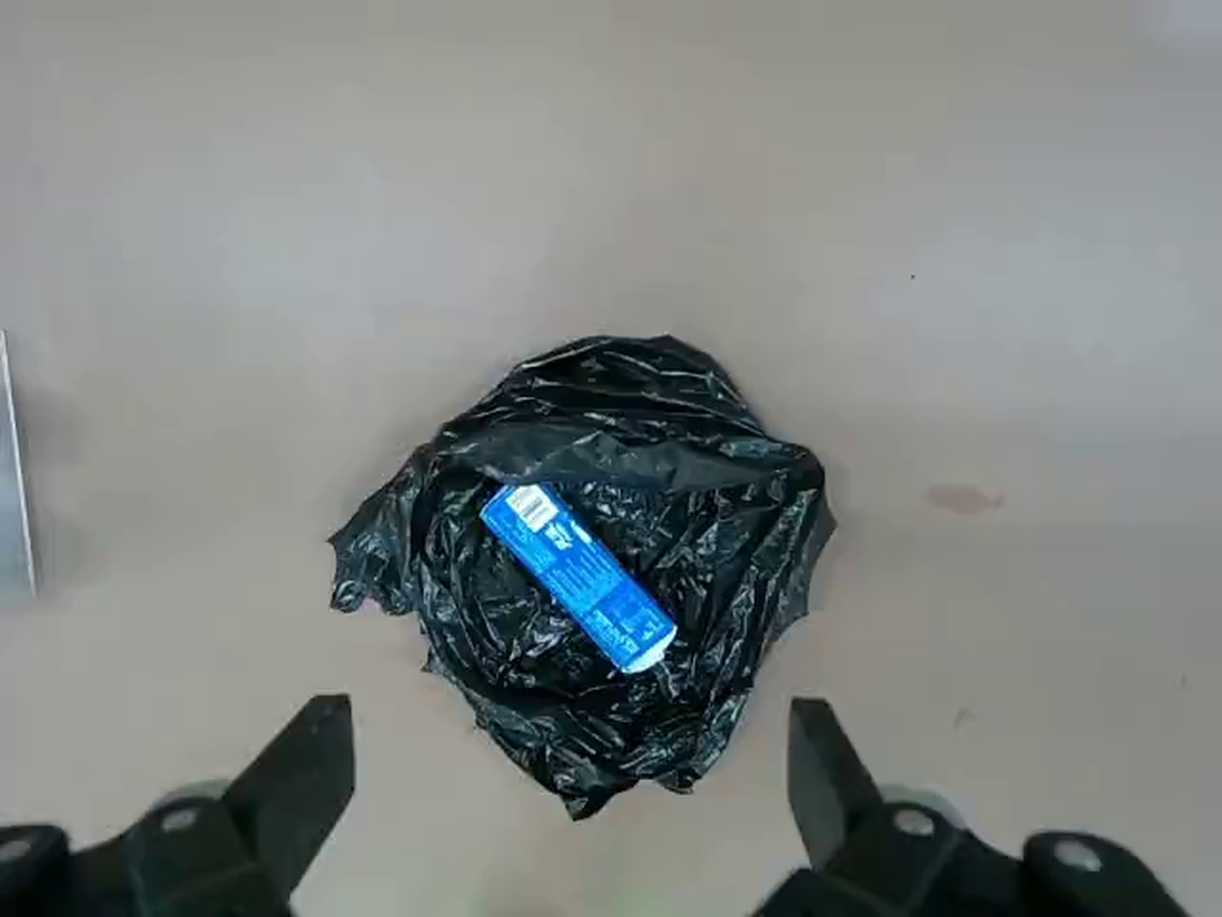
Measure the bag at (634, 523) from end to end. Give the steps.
True span ≈ 33.4 cm
Opposite edges: (472, 708), (743, 400)
Span in pixels = √((743 − 472)² + (708 − 400)²) = 410 px
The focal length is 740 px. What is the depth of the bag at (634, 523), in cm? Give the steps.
Depth = focal length × true span ÷ span in pixels = 740 × 33.4 ÷ 410 = 60.3 cm
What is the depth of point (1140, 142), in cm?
59.1
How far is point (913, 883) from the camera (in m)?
0.08
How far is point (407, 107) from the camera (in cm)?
57.5
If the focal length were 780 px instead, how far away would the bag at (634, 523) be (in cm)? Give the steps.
Depth = focal length × true span ÷ span in pixels = 780 × 33.4 ÷ 410 = 63.5 cm
